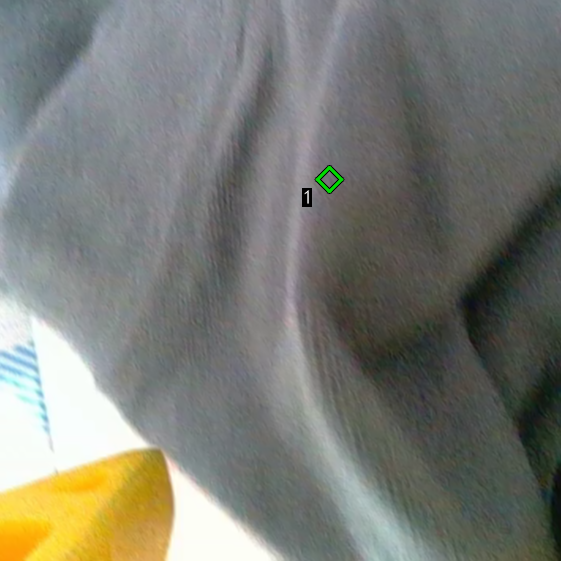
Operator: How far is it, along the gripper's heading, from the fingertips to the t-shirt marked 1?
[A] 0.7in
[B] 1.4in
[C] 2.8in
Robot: A
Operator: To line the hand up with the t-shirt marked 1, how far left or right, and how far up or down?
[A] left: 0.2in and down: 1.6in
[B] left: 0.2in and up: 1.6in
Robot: B
